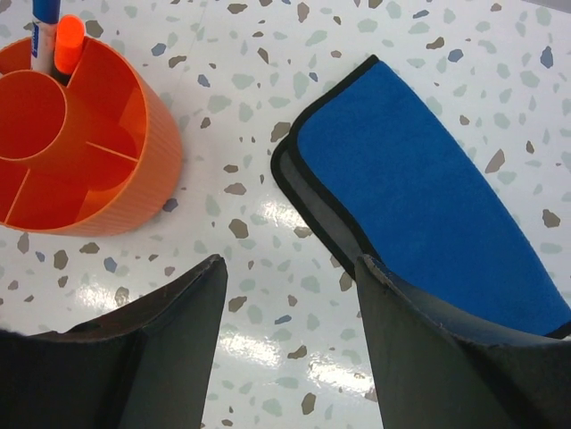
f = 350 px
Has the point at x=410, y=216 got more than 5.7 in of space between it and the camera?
Yes
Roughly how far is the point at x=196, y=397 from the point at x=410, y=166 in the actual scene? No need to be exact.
distance from the point at x=196, y=397 to the point at x=410, y=166 is roughly 28 cm
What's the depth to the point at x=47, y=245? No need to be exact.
In this image, the depth of the point at x=47, y=245 is roughly 34 cm.
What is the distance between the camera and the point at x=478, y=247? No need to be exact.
The camera sees the point at x=478, y=247 at a depth of 32 cm.
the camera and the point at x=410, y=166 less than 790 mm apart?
Yes
